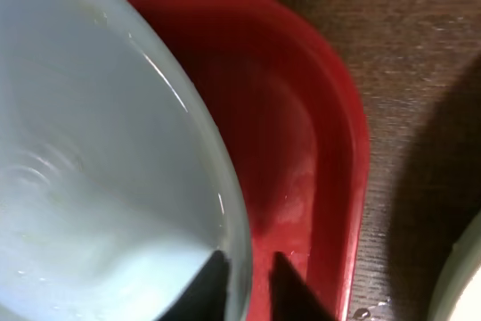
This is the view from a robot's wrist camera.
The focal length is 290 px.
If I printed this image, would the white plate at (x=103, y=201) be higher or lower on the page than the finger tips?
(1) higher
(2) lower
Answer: 1
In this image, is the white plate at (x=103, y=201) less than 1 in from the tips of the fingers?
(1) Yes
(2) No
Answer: 2
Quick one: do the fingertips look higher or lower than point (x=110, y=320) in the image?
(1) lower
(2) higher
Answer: 2
